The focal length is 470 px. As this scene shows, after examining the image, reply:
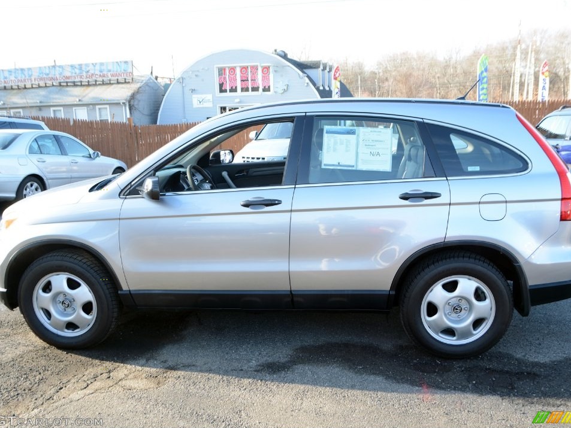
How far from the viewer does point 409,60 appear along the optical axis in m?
58.0

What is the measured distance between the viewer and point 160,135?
59.0ft

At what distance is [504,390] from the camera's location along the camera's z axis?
292 centimetres

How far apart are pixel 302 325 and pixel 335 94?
2643 cm

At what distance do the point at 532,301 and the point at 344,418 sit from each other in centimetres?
157

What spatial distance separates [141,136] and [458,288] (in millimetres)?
16282

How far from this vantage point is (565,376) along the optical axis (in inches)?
121

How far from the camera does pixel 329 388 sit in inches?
118

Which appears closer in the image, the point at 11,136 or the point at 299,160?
the point at 299,160

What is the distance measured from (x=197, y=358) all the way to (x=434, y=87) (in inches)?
2361

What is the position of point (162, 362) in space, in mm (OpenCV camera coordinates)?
(-887, 1067, 3382)

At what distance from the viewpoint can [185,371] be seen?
128 inches

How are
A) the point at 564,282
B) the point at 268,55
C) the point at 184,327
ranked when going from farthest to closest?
1. the point at 268,55
2. the point at 184,327
3. the point at 564,282

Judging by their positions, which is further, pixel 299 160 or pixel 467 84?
pixel 467 84

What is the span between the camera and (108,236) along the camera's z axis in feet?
11.0

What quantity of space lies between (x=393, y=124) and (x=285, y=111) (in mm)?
788

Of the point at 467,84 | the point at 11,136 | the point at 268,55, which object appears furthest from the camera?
the point at 467,84

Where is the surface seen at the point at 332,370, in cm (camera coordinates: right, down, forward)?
(32, 107, 320)

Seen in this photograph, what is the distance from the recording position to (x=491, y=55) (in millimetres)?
56827

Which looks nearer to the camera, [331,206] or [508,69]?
[331,206]

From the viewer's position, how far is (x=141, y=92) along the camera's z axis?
3562cm

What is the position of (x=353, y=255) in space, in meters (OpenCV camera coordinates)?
(0.47, 0.28, 3.20)

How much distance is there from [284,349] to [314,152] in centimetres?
148
